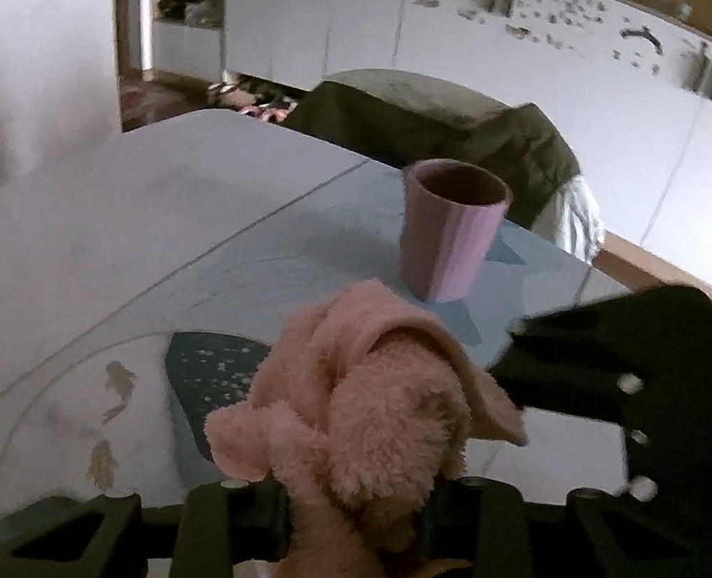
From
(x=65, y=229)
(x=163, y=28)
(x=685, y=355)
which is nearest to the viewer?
(x=685, y=355)

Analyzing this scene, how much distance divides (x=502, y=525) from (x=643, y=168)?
2.066m

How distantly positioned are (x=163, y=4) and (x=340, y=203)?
286.7 centimetres

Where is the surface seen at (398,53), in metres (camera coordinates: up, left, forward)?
(1.008, -0.179, 2.099)

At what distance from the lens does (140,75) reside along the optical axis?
291.6 centimetres

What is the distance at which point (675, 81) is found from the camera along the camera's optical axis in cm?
154.6

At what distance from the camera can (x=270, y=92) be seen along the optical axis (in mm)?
2603

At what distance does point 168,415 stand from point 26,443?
102mm

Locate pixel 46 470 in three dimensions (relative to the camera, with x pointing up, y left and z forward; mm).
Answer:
(-109, 193, 274)

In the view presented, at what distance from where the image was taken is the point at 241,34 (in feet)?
8.115

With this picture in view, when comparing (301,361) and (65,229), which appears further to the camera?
(65,229)

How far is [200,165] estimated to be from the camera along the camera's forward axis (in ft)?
1.931

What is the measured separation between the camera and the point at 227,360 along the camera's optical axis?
0.366 metres

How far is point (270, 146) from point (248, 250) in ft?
0.737

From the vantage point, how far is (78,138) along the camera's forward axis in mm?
1292

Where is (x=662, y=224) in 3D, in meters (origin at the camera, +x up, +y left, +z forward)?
(0.275, -1.207, 1.830)

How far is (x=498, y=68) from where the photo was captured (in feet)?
6.253

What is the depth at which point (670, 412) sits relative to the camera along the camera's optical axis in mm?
137

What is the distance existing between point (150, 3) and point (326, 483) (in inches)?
129.91

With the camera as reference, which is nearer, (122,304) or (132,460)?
(132,460)

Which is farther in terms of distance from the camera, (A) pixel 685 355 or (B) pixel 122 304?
(B) pixel 122 304

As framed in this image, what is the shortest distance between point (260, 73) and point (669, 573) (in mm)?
2781

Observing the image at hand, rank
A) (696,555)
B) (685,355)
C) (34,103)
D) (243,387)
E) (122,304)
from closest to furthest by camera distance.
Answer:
(696,555), (685,355), (243,387), (122,304), (34,103)
